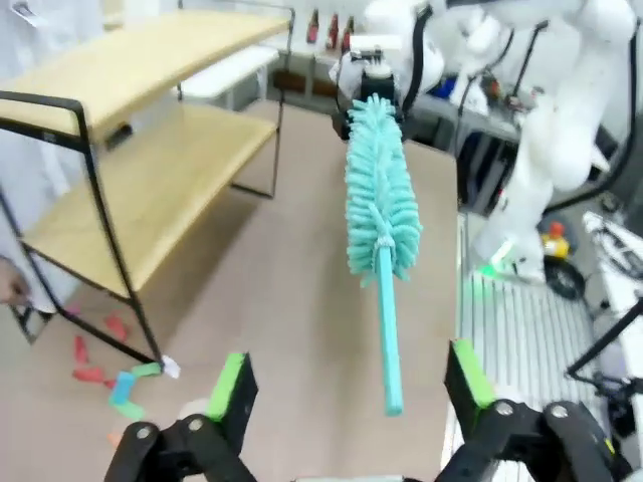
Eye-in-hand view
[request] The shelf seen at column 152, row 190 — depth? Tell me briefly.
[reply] 44.1 cm from the camera.
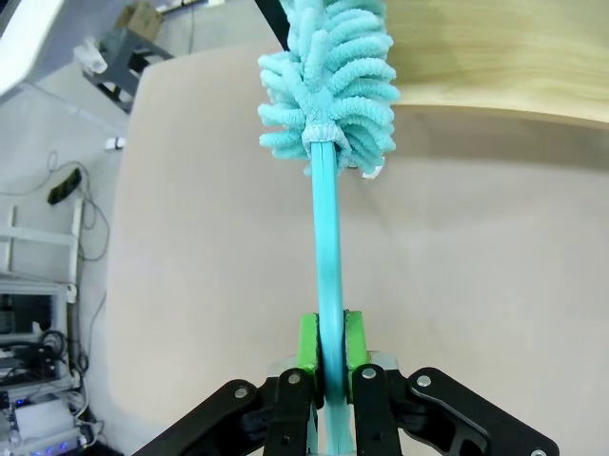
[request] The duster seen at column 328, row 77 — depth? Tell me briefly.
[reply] 13.5 cm from the camera.
